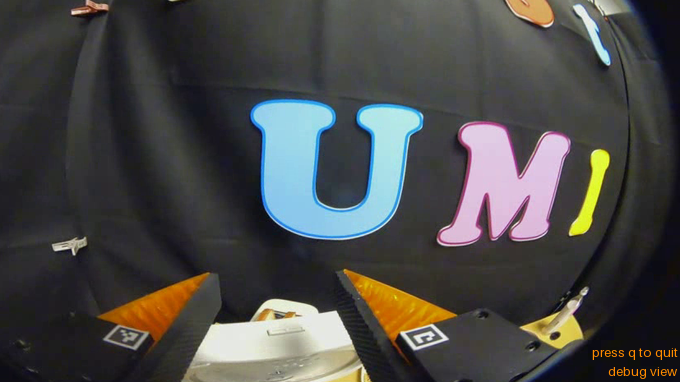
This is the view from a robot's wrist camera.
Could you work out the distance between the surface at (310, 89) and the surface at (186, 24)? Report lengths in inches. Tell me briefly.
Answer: Close to 14.2 inches.
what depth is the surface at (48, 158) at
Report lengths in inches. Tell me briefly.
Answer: 12.6 inches from the camera.
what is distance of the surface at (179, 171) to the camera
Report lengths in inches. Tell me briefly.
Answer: The surface at (179, 171) sits about 19.0 inches away.
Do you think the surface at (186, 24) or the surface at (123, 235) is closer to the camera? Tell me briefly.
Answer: The surface at (186, 24) is the nearer one.
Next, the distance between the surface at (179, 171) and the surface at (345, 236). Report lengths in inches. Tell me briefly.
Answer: About 15.2 inches apart.
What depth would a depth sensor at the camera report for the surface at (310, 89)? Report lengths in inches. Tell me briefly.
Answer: About 18.8 inches from the camera.
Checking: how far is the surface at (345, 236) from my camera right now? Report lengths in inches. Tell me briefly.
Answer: Close to 21.1 inches.
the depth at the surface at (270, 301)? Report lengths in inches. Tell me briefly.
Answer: The camera is 21.4 inches from the surface at (270, 301).
